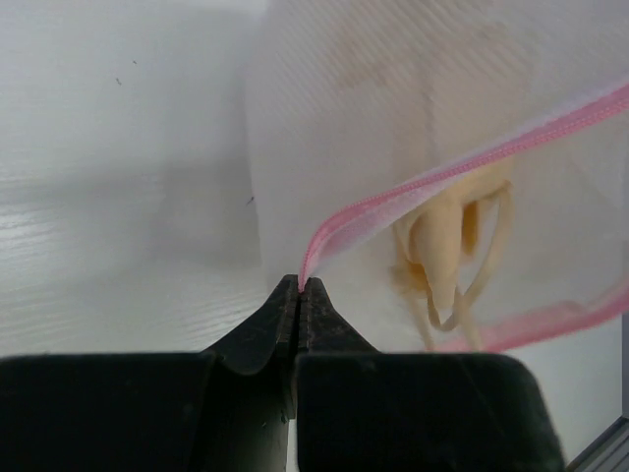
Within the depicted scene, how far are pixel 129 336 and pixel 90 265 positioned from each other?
4.6cm

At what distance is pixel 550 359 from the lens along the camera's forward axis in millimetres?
476

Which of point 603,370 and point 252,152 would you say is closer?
point 252,152

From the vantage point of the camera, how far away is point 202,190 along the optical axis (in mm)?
235

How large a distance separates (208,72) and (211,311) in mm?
147

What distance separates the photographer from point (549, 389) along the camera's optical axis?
1.577 ft

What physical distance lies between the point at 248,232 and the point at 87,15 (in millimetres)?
144

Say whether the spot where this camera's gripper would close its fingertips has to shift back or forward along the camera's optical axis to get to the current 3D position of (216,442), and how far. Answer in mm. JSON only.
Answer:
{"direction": "back", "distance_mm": 109}

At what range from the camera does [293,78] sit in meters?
0.261

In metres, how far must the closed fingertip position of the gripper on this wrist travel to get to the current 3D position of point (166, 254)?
0.114

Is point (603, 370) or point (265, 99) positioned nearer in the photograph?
point (265, 99)

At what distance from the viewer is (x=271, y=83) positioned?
254mm

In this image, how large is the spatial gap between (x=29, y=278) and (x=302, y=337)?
0.176 m

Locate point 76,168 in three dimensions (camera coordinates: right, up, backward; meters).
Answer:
(-0.126, 0.038, -0.199)

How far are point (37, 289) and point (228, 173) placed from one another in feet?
0.394

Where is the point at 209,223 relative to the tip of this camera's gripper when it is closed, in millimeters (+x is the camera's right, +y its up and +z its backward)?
(-61, 27, -90)

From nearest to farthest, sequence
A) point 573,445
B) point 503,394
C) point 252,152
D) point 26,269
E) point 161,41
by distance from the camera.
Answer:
point 503,394 → point 26,269 → point 161,41 → point 252,152 → point 573,445

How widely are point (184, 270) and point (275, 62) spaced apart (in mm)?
148

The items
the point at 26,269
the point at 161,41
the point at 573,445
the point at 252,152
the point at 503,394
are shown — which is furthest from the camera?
the point at 573,445

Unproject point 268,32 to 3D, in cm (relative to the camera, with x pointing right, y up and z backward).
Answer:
(-3.2, 13.6, -25.0)

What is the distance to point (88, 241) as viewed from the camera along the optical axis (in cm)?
20.5

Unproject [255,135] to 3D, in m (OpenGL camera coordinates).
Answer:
(-0.040, 0.069, -0.250)

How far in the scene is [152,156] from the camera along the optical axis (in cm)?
21.8

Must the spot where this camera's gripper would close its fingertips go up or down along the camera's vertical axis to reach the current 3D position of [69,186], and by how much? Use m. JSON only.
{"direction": "up", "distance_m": 0.045}

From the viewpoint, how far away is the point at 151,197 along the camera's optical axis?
0.721 feet

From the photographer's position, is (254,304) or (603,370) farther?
(603,370)

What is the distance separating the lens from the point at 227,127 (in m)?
0.240
